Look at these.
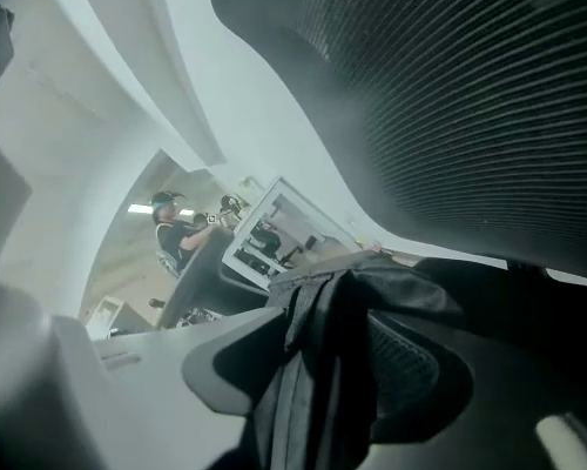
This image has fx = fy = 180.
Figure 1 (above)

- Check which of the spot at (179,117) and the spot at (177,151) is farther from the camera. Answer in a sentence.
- The spot at (177,151) is further.
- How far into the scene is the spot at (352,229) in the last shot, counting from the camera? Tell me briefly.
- Roughly 0.97 m from the viewpoint.
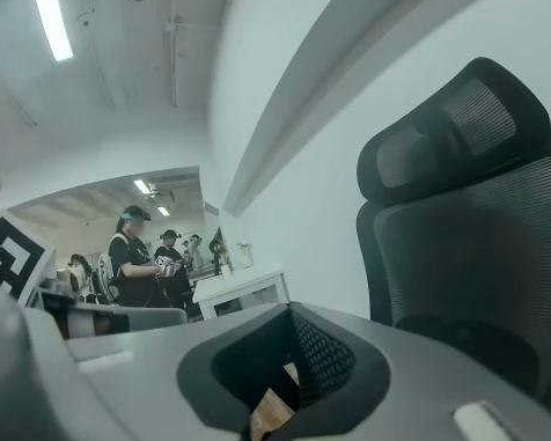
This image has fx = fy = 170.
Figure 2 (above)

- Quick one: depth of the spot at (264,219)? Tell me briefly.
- About 1.27 m.
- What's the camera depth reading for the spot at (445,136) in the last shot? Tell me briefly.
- Roughly 0.20 m.
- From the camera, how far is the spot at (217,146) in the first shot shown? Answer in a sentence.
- It's 1.37 m away.
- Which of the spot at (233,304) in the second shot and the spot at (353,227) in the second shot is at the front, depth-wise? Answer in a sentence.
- The closer one is the spot at (353,227) in the second shot.
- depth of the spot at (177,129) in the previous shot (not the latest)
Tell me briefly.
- 0.94 m or so.
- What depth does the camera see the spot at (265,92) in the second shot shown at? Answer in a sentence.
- The camera is 0.58 m from the spot at (265,92) in the second shot shown.
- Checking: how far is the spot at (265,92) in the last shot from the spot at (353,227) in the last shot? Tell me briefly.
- 0.60 m or so.
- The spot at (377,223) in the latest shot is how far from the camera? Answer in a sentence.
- The camera is 0.39 m from the spot at (377,223) in the latest shot.
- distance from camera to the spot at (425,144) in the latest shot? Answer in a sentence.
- The spot at (425,144) in the latest shot sits about 0.24 m away.
